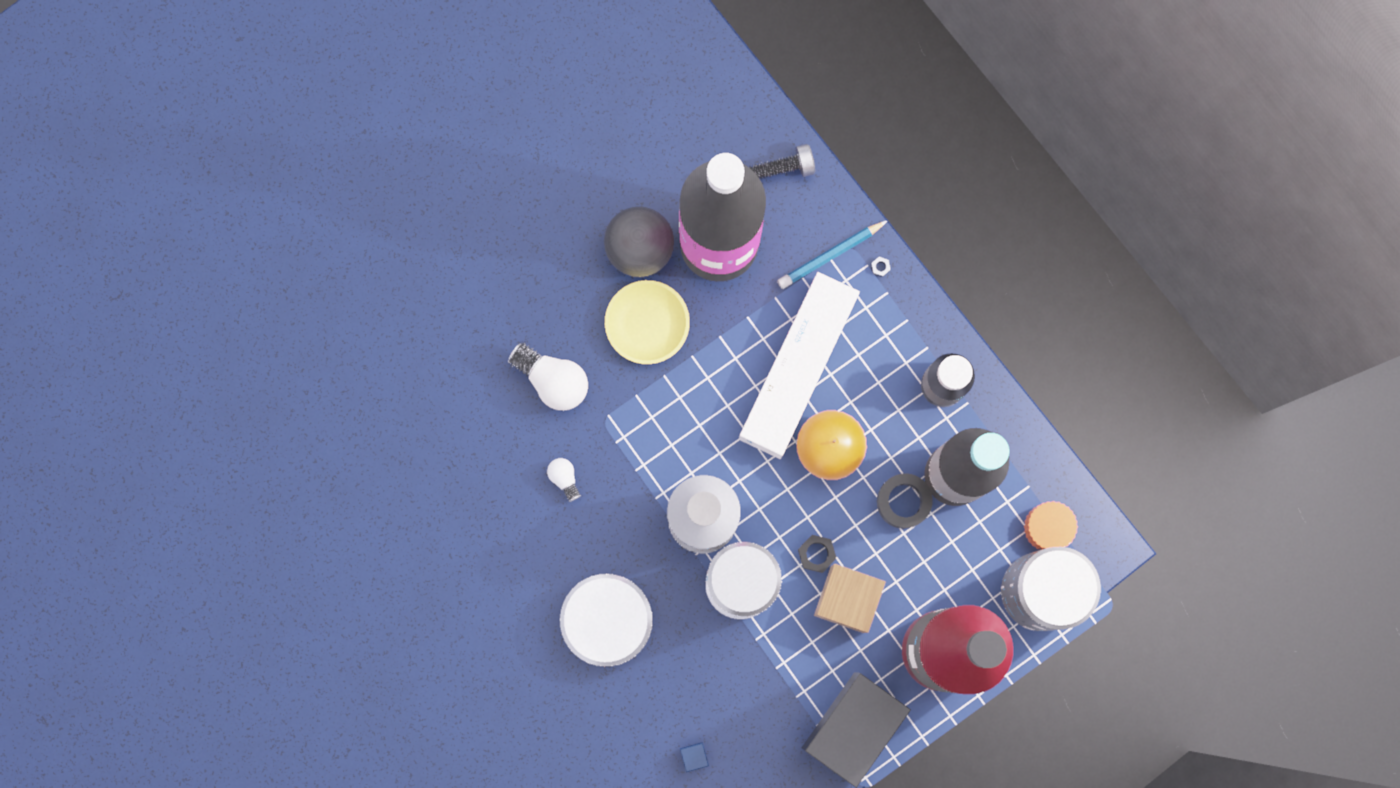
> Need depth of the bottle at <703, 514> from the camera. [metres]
Roughly 1.86 m
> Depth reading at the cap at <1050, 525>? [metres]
Roughly 1.98 m
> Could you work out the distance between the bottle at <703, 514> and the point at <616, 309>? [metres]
Roughly 0.25 m
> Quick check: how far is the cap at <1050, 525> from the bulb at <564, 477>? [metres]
Roughly 0.46 m
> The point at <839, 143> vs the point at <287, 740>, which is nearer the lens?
The point at <287, 740>
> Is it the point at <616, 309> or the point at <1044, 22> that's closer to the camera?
The point at <616, 309>
